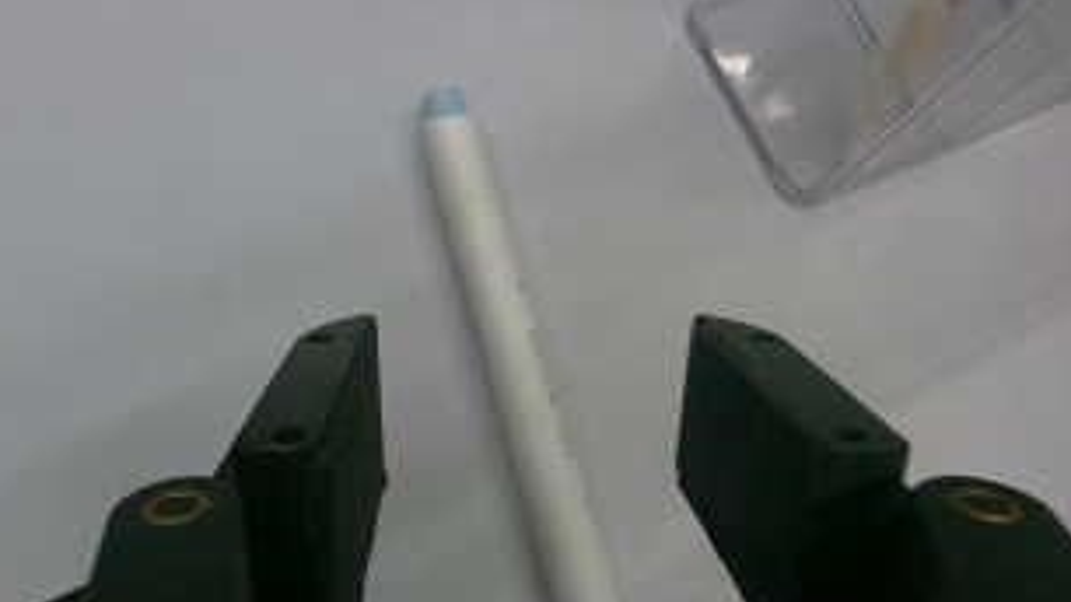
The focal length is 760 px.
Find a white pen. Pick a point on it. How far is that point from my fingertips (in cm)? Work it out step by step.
Where the fingertips would meet: at (547, 426), depth ≈ 11.2 cm
White pen: at (565, 526), depth ≈ 15.3 cm
Ahead = object depth - fingertip depth = 15.3 - 11.2 = 4.1 cm
Right of the fingertips ≈ 0.7 cm
Down from the fingertips ≈ 2.1 cm
Distance = √(ahead² + right² + down²) = √(4.1² + 0.7² + 2.1²) = 4.7 cm
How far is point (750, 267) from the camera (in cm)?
17.7
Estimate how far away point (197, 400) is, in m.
0.16
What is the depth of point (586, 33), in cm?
18.6
